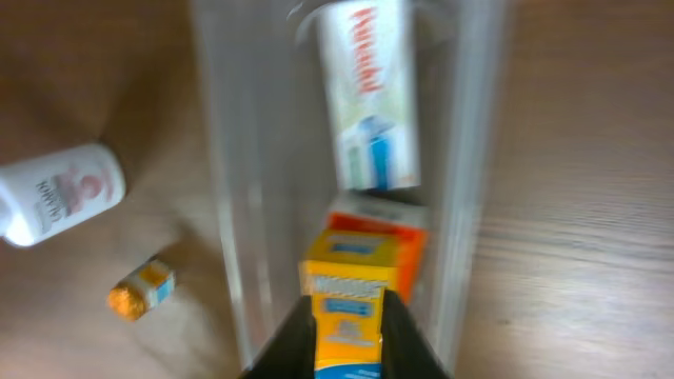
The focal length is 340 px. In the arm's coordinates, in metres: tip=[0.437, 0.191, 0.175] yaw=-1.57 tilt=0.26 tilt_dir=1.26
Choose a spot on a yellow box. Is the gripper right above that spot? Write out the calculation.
Yellow box: pixel (350, 262)
Going straight down, the gripper lands at: (389, 165)
Offset right in the picture ≈ -0.015 m
Offset up in the picture ≈ -0.047 m
Picture right, in the arm's axes = (cos(yaw), sin(yaw)) = (cos(-1.57), sin(-1.57)) = (0.001, -1.000)
Picture up, in the arm's axes = (-sin(yaw), cos(yaw)) = (1.000, 0.001)
Move = offset right * picture right + offset up * picture up = -0.015 * (0.001, -1.000) + (-0.047) * (1.000, 0.001) = (-0.047, 0.015) m
Goal = tip + move = (0.437, 0.191) + (-0.047, 0.015) = (0.390, 0.206) m
Length of the move = sqrt((-0.047)^2 + 0.015^2) = 0.049 m
Lined up (within 0.02 m)? 0.049 >= 0.02, so no
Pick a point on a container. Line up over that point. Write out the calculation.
Container: pixel (59, 187)
Going straight down, the gripper lands at: (389, 165)
Offset right in the picture ≈ -0.260 m
Offset up in the picture ≈ -0.029 m
Picture right, in the arm's axes = (cos(yaw), sin(yaw)) = (cos(-1.57), sin(-1.57)) = (0.001, -1.000)
Picture up, in the arm's axes = (-sin(yaw), cos(yaw)) = (1.000, 0.001)
Move = offset right * picture right + offset up * picture up = -0.260 * (0.001, -1.000) + (-0.029) * (1.000, 0.001) = (-0.029, 0.260) m
Goal = tip + move = (0.437, 0.191) + (-0.029, 0.260) = (0.408, 0.451) m
Length of the move = sqrt((-0.029)^2 + 0.260^2) = 0.262 m
Lined up before the move (within 0.02 m)? 0.262 >= 0.02, so no
